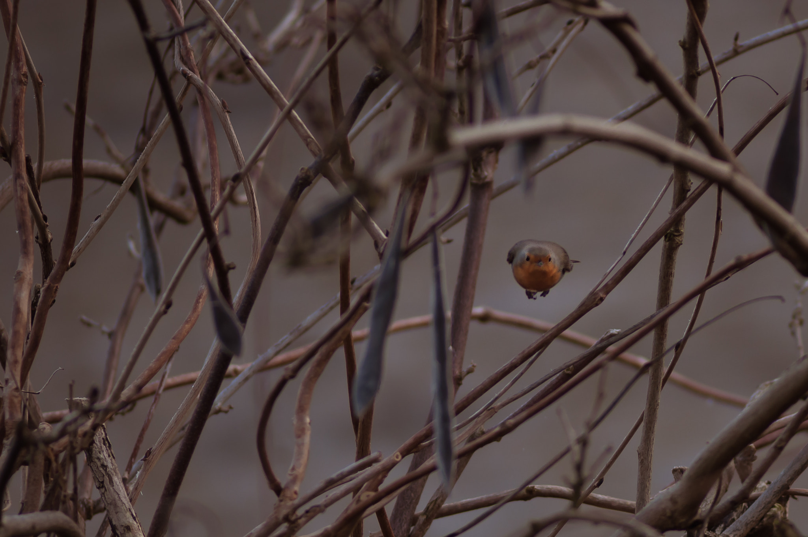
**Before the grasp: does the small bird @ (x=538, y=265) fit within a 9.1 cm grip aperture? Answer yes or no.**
Yes.

